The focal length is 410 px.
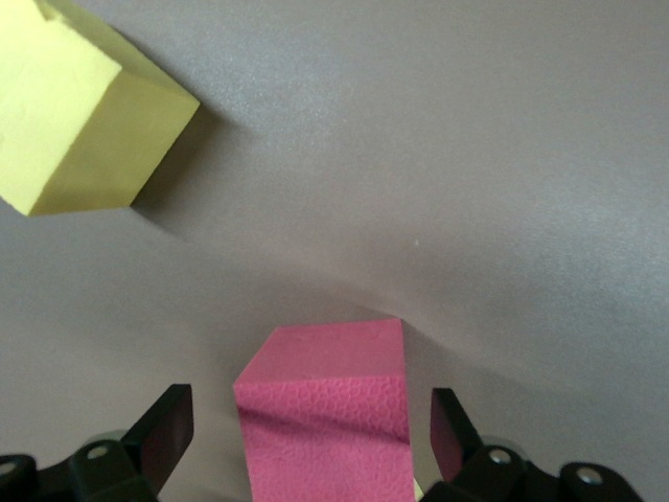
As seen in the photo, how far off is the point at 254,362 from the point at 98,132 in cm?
10.1

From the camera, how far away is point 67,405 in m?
0.223

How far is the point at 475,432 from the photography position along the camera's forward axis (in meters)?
0.119

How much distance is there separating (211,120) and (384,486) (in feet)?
0.550

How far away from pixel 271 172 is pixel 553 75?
0.127 meters

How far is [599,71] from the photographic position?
0.165 m

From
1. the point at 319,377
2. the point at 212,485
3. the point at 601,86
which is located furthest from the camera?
the point at 212,485

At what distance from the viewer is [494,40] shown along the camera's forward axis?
167 mm

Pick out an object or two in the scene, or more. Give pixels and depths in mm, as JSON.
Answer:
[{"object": "yellow block", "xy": [74, 106], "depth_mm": 132}, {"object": "red block", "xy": [325, 413], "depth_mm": 139}]

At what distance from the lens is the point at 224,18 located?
0.581 ft

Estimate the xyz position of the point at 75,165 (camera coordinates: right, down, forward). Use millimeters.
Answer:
(-94, -32, 144)

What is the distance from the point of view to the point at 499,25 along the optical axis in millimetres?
166

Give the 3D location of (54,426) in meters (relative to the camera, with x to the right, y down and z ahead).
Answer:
(-0.159, 0.096, 0.226)

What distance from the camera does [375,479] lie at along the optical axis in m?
0.142

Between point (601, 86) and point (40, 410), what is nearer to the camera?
point (601, 86)

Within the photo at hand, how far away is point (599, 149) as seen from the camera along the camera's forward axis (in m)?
0.170

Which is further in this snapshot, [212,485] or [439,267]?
[212,485]

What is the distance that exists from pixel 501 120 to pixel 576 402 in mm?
135
